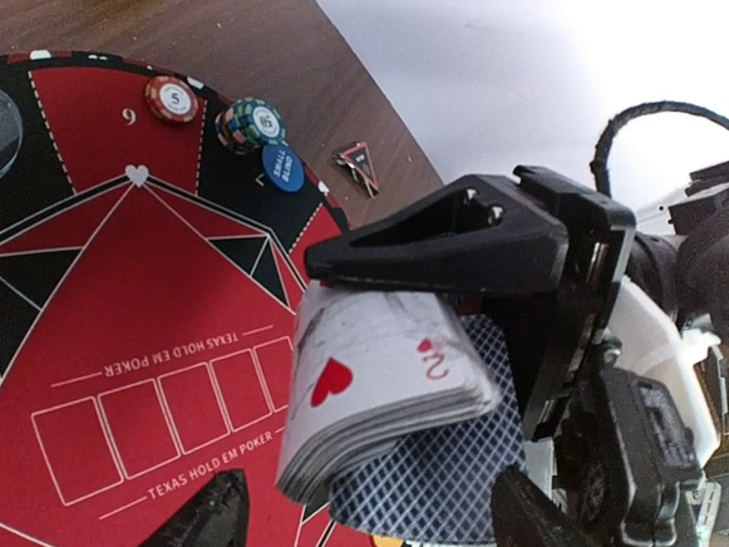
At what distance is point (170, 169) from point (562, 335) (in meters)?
0.25

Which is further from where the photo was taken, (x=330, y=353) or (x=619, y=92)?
(x=619, y=92)

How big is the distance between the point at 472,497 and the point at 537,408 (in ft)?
0.18

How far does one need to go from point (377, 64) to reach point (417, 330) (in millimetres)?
605

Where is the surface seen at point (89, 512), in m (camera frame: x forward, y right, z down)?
(0.150, -0.131, 0.113)

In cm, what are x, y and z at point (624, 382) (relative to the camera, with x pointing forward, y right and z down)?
(9.3, 6.7, 2.8)

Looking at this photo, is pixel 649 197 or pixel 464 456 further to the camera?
pixel 649 197

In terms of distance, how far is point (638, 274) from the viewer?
14.4 centimetres

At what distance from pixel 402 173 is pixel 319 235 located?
232 mm

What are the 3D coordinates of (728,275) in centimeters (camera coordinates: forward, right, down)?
(12.1, 14.0, 0.0)

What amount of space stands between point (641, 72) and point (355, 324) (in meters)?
0.68

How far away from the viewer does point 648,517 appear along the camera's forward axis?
6.1cm

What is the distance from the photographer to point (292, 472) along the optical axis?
94 mm

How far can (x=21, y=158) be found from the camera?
0.553 ft

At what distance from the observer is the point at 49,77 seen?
18.8 cm

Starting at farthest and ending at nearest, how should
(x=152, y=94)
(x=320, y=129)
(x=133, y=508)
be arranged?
(x=320, y=129) > (x=152, y=94) > (x=133, y=508)

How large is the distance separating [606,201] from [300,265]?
248 mm

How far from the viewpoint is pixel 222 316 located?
0.844 feet

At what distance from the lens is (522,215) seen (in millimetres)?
123

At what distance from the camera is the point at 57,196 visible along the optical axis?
0.603ft

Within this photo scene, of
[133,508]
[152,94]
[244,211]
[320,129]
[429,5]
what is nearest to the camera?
[133,508]

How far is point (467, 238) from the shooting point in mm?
120
